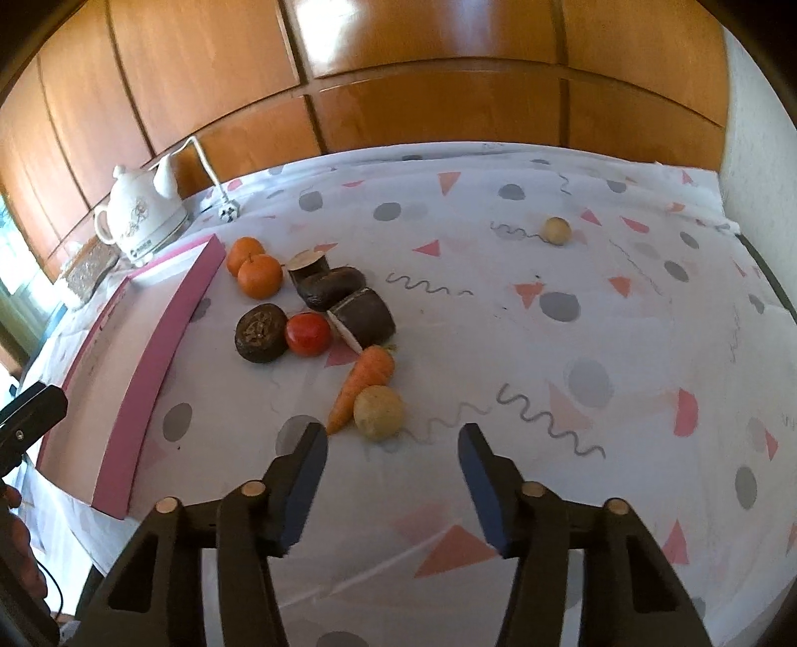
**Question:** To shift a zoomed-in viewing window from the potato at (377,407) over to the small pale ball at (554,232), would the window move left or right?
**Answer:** right

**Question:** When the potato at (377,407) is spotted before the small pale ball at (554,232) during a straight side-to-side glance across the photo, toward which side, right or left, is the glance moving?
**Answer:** right

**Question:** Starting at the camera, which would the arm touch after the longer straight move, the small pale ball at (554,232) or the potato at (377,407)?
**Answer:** the small pale ball

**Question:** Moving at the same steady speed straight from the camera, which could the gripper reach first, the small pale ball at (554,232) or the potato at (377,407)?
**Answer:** the potato

